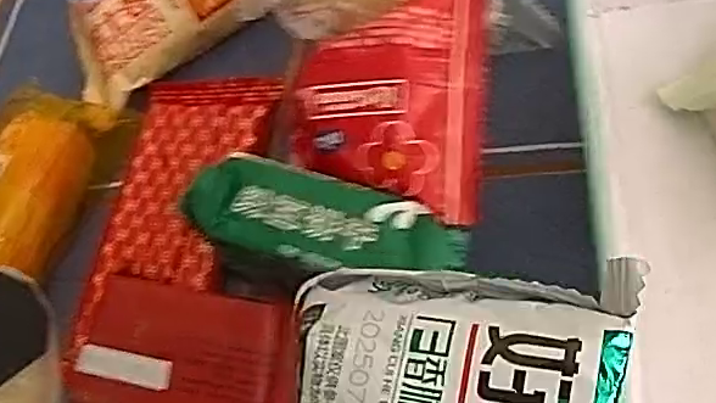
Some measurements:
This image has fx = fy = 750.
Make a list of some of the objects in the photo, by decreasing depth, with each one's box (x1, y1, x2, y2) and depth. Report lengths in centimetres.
red snack package: [67, 78, 284, 402]; 25.4 cm
green snack package: [181, 153, 466, 286]; 19.0 cm

